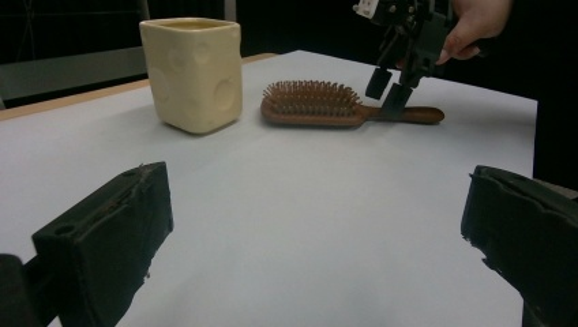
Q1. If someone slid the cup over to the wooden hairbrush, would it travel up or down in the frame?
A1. down

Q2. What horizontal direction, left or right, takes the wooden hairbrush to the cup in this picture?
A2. left

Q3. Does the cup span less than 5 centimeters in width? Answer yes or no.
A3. no

